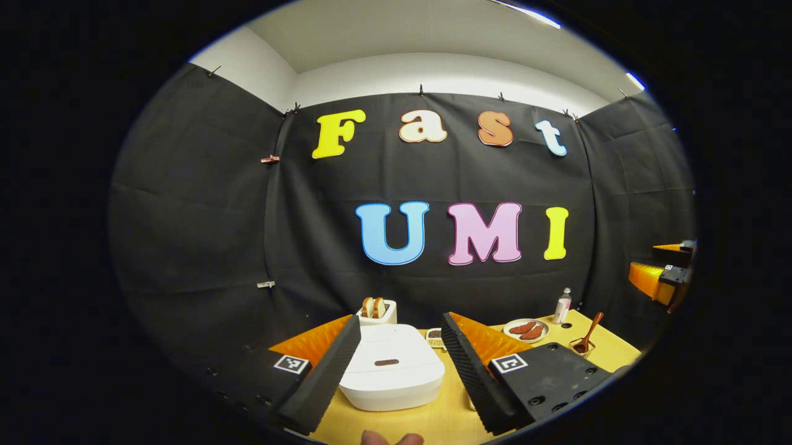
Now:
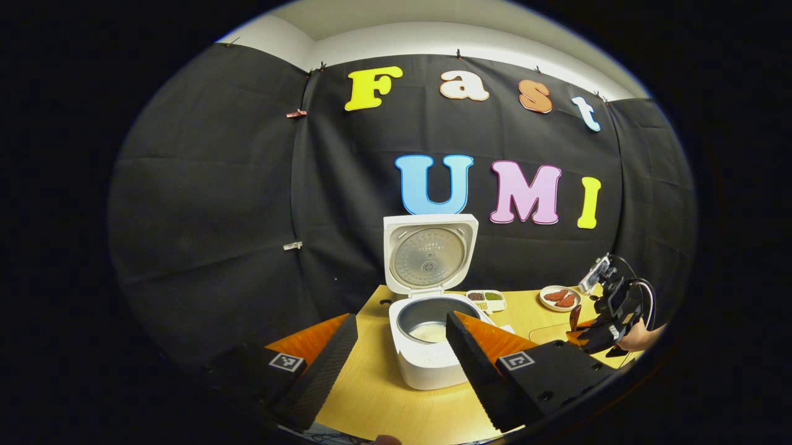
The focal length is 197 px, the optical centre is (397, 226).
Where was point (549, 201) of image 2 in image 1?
[510, 238]
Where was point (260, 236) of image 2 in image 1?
[236, 274]
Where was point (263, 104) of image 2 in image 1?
[241, 149]
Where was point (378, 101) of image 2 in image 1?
[342, 149]
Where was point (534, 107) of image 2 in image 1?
[493, 142]
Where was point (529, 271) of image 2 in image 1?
[492, 308]
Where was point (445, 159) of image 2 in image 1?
[402, 207]
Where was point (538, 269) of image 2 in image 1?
[502, 306]
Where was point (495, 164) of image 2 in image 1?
[451, 208]
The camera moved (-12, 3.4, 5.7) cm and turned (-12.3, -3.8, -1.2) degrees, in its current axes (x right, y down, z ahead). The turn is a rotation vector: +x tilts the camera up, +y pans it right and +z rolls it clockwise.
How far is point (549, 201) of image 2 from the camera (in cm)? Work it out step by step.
In image 1: (510, 238)
Lens distortion: too large to triangulate
Estimated depth ≈ 67.3 cm
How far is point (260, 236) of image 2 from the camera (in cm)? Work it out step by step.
In image 1: (236, 274)
Lens distortion: too large to triangulate
Estimated depth ≈ 66.8 cm
